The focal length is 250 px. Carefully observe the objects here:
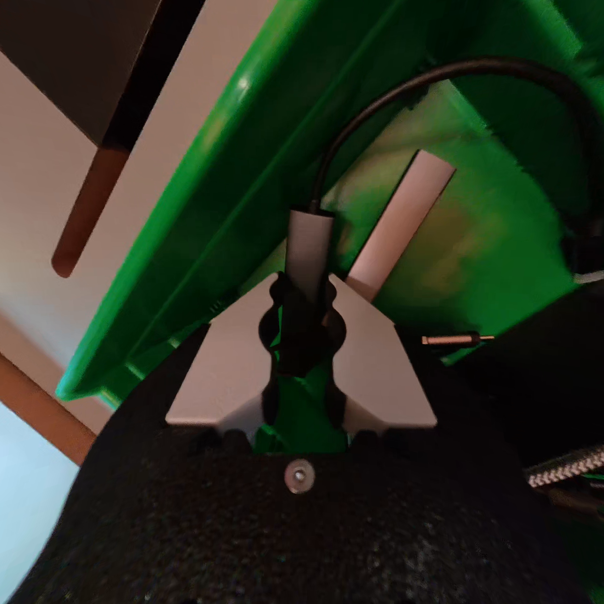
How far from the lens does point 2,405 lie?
0.263 metres

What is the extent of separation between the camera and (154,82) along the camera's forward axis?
0.153 meters

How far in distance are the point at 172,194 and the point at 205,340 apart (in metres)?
0.047

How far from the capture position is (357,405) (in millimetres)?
67

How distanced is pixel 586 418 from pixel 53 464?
0.446m

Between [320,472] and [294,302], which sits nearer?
[320,472]

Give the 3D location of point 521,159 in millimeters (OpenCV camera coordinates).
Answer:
(104, -67, 119)

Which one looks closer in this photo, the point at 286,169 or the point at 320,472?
the point at 320,472

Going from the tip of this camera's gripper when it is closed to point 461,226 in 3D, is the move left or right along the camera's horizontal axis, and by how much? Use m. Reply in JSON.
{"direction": "right", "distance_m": 0.087}

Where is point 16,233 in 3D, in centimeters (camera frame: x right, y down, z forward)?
(-24.2, -5.8, 21.5)

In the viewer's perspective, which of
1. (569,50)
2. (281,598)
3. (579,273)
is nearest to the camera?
(281,598)

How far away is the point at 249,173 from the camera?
75 millimetres

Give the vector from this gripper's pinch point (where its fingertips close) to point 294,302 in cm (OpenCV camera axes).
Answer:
(-0.4, 1.5, -1.3)

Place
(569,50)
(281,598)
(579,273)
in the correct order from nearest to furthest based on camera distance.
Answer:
(281,598), (569,50), (579,273)

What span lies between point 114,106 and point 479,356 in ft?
0.896

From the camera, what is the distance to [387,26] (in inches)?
2.62

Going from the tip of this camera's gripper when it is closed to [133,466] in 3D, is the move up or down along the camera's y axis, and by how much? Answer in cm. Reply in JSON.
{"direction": "down", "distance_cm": 5.0}

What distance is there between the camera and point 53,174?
187mm

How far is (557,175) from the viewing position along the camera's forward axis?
0.358 ft

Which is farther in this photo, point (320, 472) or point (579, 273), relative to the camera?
point (579, 273)

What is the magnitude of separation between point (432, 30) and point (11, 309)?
382 millimetres

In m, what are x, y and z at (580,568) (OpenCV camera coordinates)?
(0.165, 0.158, 0.150)

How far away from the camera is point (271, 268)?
17.1 cm

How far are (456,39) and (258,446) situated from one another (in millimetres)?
206

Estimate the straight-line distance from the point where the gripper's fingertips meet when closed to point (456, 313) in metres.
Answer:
0.097

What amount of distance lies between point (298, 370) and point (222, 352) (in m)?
0.089

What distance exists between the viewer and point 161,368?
3.05 inches
